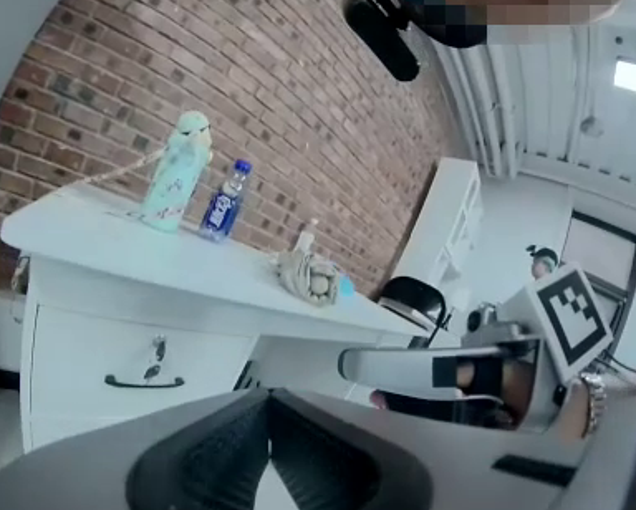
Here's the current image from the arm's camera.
<question>Please compare point (58,335) and point (267,244) and say which is nearer to the camera.</question>
<answer>Point (58,335)</answer>
<question>Please compare point (312,194) and point (289,308) and say which is nearer to the camera.</question>
<answer>Point (289,308)</answer>
<question>How far is point (264,373) from where the picture was taken? Report lengths in centimetres.</question>
<answer>98.1 centimetres</answer>
<question>depth from camera for point (330,101)
Report lengths in centimetres.</question>
<answer>100.7 centimetres</answer>
<question>Could you tell me how far apart point (289,308) and point (330,101) really are? Report lengths in centimetres.</question>
<answer>100.9 centimetres</answer>
